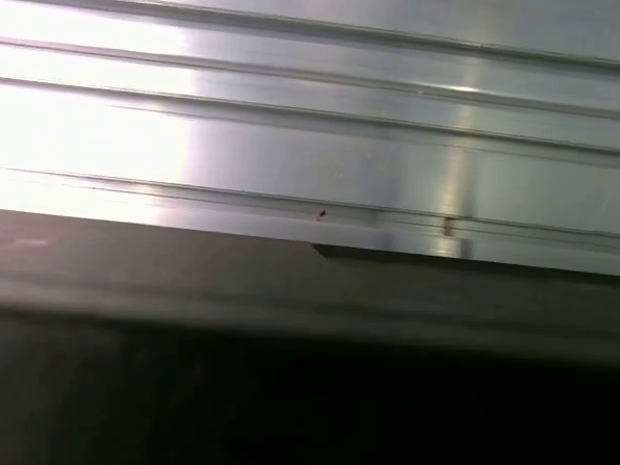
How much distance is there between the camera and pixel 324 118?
193mm

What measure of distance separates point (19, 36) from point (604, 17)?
25.9cm

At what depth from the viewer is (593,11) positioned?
18.2 centimetres

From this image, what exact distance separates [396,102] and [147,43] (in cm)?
11.5

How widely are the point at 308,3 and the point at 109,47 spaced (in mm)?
89

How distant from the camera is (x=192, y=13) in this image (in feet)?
0.590

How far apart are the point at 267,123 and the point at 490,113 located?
0.106 meters

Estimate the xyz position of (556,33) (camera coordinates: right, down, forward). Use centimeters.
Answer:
(10.9, -8.8, 18.2)

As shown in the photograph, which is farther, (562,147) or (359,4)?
(562,147)

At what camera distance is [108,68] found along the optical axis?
18.3 centimetres

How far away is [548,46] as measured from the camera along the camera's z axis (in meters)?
0.183

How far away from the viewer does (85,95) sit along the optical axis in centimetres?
19.3

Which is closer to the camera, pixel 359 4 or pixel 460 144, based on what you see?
pixel 359 4

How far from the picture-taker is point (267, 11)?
180 mm

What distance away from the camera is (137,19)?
180mm

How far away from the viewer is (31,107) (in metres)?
0.193

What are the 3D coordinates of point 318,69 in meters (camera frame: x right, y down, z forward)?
(0.004, -0.073, 0.186)

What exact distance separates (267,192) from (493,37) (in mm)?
123

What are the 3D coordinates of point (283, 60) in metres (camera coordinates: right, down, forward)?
(-0.012, -0.077, 0.185)

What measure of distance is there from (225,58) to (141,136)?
5.5cm
